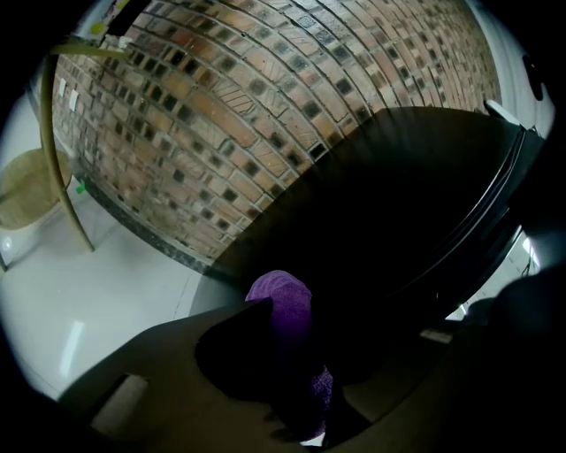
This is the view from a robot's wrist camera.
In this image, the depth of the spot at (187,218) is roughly 466 mm.
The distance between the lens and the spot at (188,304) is 492 mm.
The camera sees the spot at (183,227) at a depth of 490 mm.
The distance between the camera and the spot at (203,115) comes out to 269 mm.
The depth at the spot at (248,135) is 322 mm.
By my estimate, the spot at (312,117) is 302 mm from the camera.
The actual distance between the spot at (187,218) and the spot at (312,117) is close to 565 mm.
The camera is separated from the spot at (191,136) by 298 mm.
